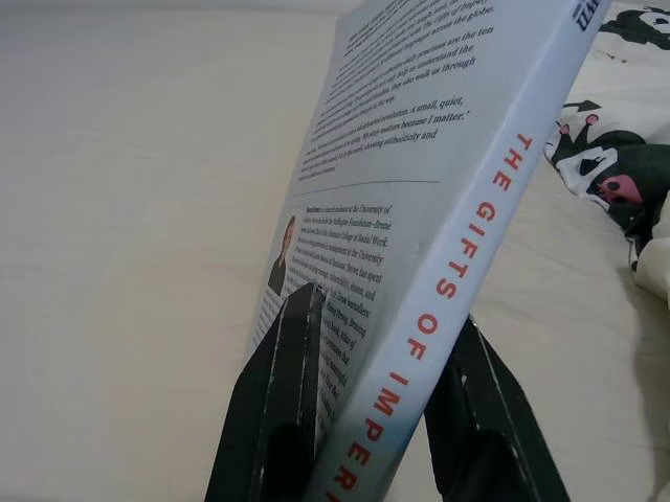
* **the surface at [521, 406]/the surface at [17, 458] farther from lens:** The surface at [17, 458].
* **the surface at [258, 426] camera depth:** 6.3cm.
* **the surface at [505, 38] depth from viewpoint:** 8.7cm.
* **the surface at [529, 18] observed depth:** 8.2cm.
